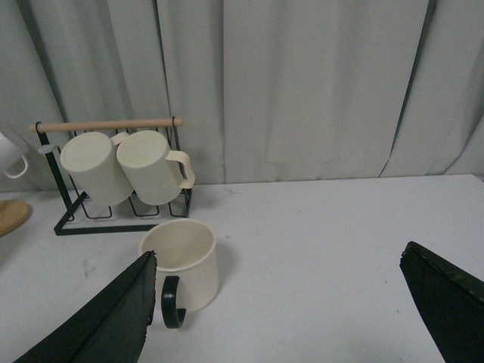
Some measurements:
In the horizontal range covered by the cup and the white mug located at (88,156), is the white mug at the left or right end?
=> left
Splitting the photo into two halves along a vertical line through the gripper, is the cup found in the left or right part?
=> left
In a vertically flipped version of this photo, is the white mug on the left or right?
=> left
